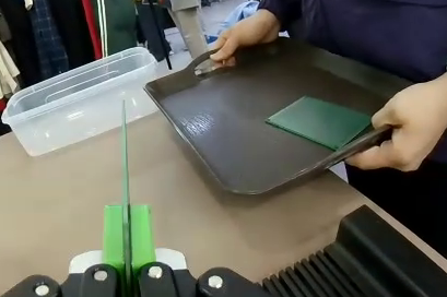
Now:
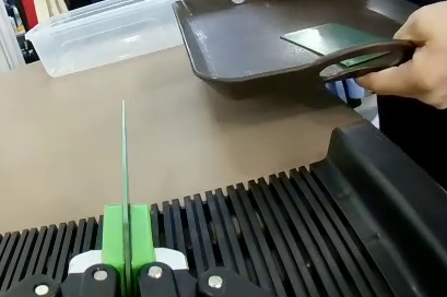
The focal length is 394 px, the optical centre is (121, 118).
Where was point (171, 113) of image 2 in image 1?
[174, 197]
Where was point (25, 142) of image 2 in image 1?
[36, 239]
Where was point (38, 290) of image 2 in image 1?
on the gripper
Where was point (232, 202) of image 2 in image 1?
[270, 293]
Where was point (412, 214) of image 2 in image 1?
[415, 287]
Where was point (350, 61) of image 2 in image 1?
[343, 150]
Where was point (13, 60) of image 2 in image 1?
out of view
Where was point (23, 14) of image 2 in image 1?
out of view
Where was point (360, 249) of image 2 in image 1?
out of view
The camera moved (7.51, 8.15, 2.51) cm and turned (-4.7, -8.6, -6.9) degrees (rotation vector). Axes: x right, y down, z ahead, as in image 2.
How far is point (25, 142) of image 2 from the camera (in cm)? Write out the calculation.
Same point in image 1: (36, 239)
Lens distortion: too large to triangulate
Estimated depth ≈ 51.7 cm
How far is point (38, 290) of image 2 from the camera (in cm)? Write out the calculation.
Same point in image 1: it moves with the camera, so can't triangulate
Estimated depth ≈ 10.1 cm
